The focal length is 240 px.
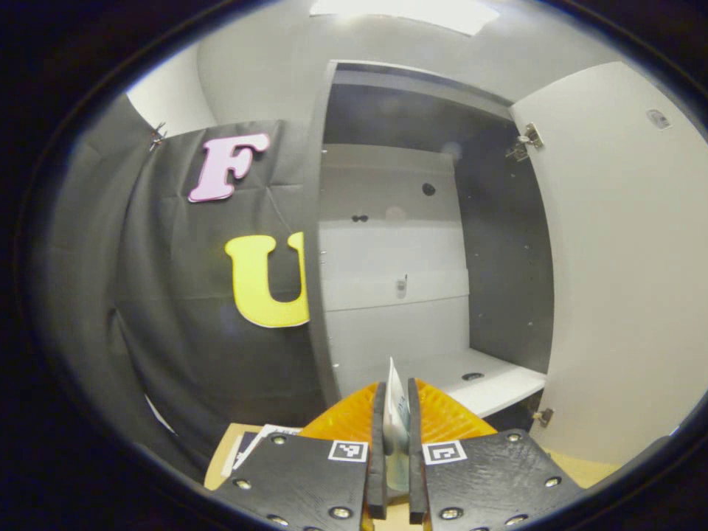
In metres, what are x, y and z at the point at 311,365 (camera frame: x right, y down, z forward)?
(-0.143, 0.348, 0.666)

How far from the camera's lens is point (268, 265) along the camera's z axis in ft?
2.291

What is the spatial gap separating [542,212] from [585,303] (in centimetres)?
19.3

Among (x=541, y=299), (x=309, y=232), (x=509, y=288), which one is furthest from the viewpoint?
(x=509, y=288)

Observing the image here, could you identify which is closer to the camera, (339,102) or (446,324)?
(339,102)

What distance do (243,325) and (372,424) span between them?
2.224 ft

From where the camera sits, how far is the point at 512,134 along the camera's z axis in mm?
325

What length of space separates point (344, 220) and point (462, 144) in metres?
0.383

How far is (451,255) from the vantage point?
0.559 metres

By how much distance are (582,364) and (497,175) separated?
0.459m

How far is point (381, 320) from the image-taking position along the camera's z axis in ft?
1.699

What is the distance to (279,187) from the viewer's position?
2.508 ft

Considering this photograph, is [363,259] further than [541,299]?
Yes

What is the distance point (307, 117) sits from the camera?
2.831 ft

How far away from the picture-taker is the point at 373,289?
521 millimetres

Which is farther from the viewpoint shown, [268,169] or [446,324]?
[268,169]

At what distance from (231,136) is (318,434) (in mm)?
1116

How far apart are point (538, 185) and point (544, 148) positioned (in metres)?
0.082

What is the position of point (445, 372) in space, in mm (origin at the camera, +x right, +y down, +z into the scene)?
(187, 262, 429)

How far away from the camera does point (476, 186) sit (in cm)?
49.3

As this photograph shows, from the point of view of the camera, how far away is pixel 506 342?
413mm

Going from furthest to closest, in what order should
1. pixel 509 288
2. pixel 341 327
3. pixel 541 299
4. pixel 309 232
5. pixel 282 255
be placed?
pixel 282 255
pixel 341 327
pixel 509 288
pixel 541 299
pixel 309 232

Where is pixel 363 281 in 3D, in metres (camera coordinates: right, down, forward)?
(0.022, 0.040, 0.521)
